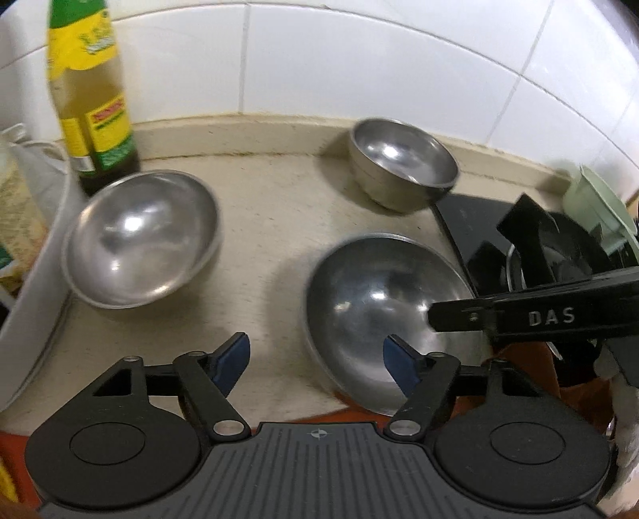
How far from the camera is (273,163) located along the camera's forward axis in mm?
309

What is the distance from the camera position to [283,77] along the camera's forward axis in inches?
10.00

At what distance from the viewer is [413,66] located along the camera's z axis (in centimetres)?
25.3

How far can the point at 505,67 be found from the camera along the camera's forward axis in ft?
0.80

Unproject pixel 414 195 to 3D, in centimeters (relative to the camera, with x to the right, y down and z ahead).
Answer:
(8.3, -6.5, 24.1)

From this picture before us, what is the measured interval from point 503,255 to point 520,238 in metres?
0.03

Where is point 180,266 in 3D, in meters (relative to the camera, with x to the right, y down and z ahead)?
(-0.101, -0.004, 0.202)

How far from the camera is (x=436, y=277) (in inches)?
7.02

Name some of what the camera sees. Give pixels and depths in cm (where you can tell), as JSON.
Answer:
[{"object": "yellow-labelled bottle", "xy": [92, 96], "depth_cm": 15.4}, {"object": "medium bowl", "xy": [140, 240], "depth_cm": 20.1}, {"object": "deeper bowl", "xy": [403, 160], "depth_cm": 29.5}, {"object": "black stove", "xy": [461, 216], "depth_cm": 30.4}, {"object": "white rack", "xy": [36, 288]}]

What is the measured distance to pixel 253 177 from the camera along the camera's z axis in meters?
0.29

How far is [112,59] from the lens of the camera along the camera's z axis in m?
0.15

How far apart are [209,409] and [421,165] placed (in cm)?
30.3

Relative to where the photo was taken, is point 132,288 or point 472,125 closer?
point 132,288

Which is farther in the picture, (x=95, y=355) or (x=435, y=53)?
(x=435, y=53)

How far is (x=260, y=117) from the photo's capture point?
11.18 inches

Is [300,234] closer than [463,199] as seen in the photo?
Yes

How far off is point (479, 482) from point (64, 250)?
9.39 inches

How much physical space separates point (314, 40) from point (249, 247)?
0.21 metres
